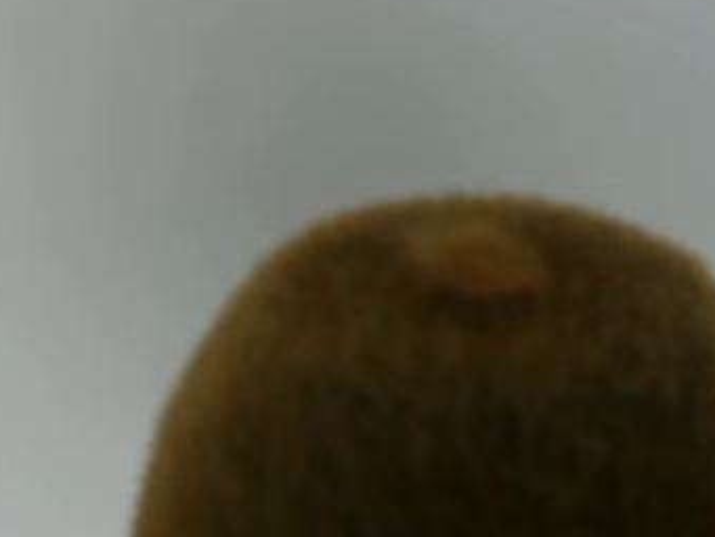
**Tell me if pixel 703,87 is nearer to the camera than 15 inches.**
Yep.

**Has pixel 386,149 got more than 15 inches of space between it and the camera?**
Nope.

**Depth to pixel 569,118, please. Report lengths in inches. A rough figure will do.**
8 inches.

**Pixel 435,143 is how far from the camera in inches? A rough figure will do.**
8 inches.

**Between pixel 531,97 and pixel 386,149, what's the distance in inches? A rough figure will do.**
1 inch.

